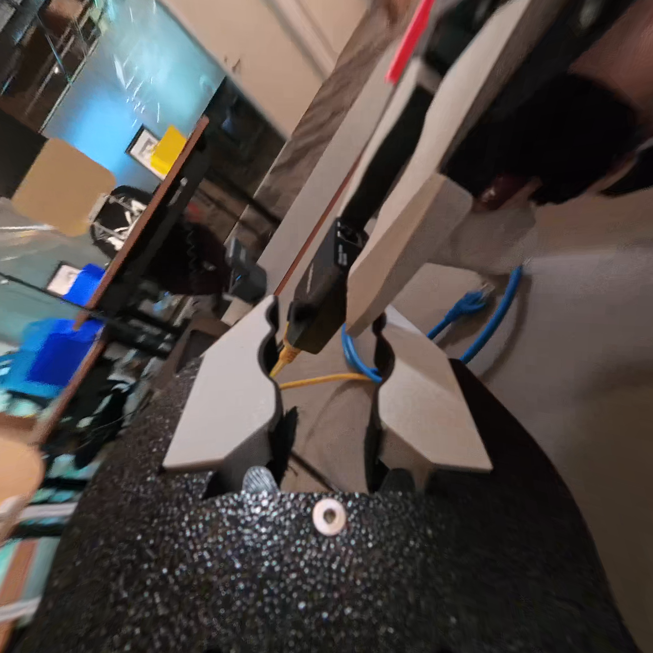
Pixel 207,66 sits 120 in from the camera.
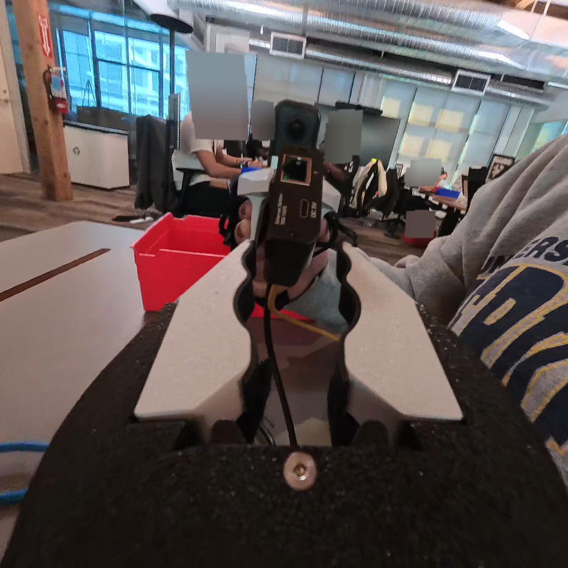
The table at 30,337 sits 14 in from the camera.
